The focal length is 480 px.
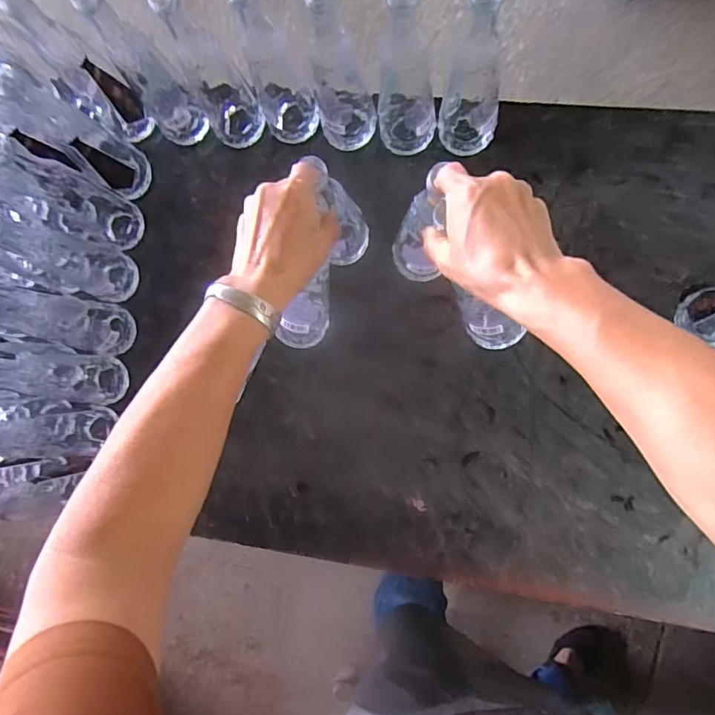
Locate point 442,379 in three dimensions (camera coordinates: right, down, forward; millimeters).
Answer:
(105, 32, 599)

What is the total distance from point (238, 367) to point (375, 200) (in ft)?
1.222

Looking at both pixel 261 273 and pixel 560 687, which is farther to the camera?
pixel 560 687

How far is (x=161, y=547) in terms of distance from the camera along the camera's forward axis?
270mm

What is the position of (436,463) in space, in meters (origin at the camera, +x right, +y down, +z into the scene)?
(0.101, 0.138, 0.602)

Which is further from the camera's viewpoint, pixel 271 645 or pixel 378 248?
pixel 271 645

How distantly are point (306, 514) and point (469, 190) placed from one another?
1.527 ft

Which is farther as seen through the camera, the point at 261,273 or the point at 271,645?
the point at 271,645

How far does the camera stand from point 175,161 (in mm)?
681

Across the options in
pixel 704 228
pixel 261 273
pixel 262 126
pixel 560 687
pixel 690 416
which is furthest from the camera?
pixel 560 687

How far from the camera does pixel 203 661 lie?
4.035ft

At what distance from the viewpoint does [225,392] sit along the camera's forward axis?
32.0cm

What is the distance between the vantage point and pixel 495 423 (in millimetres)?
598

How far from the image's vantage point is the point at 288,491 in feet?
2.092

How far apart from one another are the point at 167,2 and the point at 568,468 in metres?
0.649

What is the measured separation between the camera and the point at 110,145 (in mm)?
648

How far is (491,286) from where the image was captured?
0.324 metres

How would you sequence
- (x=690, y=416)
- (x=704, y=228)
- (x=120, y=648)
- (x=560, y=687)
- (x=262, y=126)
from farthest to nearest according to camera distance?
1. (x=560, y=687)
2. (x=262, y=126)
3. (x=704, y=228)
4. (x=690, y=416)
5. (x=120, y=648)

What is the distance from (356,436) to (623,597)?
39.1 centimetres

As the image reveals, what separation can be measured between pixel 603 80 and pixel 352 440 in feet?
3.397

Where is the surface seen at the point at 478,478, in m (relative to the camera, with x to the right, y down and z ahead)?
(0.155, 0.157, 0.599)

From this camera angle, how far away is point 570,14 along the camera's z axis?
121.8 centimetres

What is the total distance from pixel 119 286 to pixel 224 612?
3.137ft
